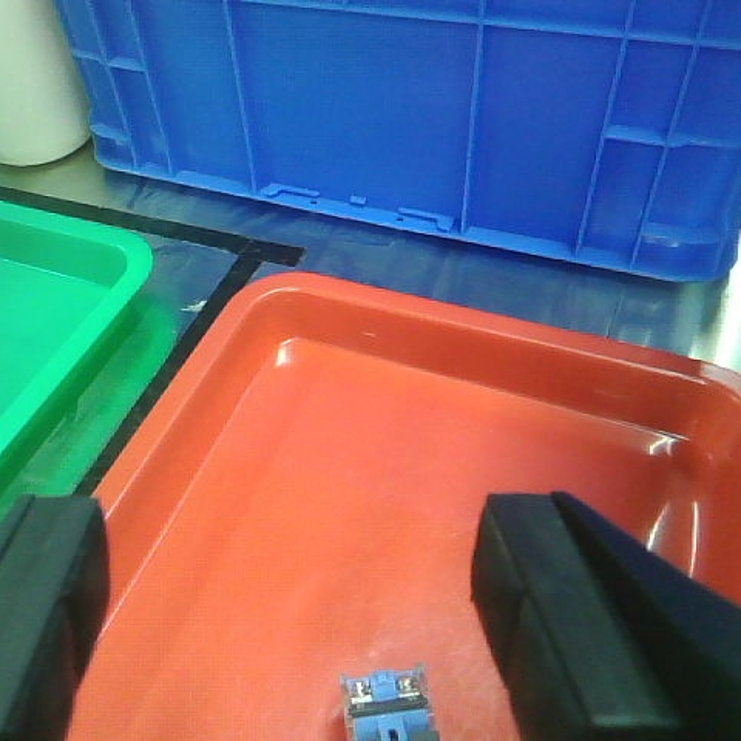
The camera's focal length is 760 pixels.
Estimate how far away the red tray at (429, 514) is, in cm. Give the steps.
Actual span ~ 17.3 cm
Opposite edges: (429, 301), (429, 675)
Span in the image = 675 - 301 = 374 px
Distance from the camera = focal length * actual span / span in the image = 760 * 17.3 / 374 = 35.2 cm
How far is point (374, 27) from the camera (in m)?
0.387
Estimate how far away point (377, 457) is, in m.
0.357
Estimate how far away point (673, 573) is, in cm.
8.8
